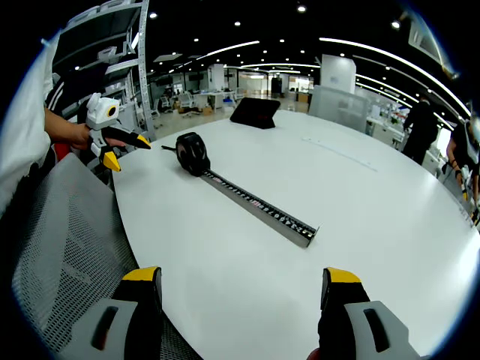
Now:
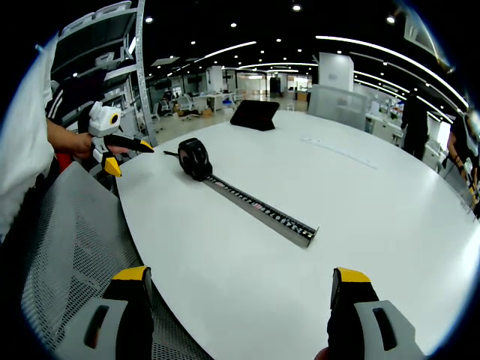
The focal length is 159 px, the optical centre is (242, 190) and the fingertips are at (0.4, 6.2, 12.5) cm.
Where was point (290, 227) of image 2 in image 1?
[289, 226]
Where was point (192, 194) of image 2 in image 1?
[189, 190]
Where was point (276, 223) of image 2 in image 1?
[275, 222]
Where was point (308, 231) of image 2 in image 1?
[308, 230]
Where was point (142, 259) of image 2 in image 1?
[134, 254]
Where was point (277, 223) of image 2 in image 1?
[276, 221]
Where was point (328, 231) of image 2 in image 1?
[328, 231]
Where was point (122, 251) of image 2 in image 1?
[115, 246]
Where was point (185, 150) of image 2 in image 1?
[183, 144]
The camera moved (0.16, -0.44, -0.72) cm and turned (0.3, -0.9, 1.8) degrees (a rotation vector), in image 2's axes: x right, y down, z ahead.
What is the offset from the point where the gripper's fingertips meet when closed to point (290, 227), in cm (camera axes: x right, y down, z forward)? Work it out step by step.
In image 1: (289, 226)
Lens distortion: small
Without the rotation = (289, 226) rotated by (-0.3, 0.9, -1.8) degrees = (293, 226)
Disparity in x = 293 − 290 = 3 px, too small to triangulate
Estimated depth ≈ 21.2 cm
Right of the camera ≈ 6.8 cm
Down from the camera ≈ 5.2 cm
From the fingertips = (right, down, depth) − fingertips = (6.8, 5.2, 21.2) − (0.4, 6.2, 12.5) = (6.4, -1.0, 8.7) cm
If I closed now, would that point be between the fingertips? no
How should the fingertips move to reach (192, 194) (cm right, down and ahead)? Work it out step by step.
In image 1: (189, 190)
Lens distortion: small
Without the rotation = (189, 190) rotated by (-0.3, 0.9, -1.8) degrees = (192, 192)
Disparity in y = 192 − 194 = -2 px, too small to triangulate
Estimated depth ≈ 30.0 cm
Right of the camera ≈ -9.7 cm
Down from the camera ≈ 0.8 cm
From the fingertips = (right, down, depth) − fingertips = (-9.7, 0.8, 30.0) − (0.4, 6.2, 12.5) = (-10.1, -5.4, 17.5) cm
If I closed now, would that point be between the fingertips? no
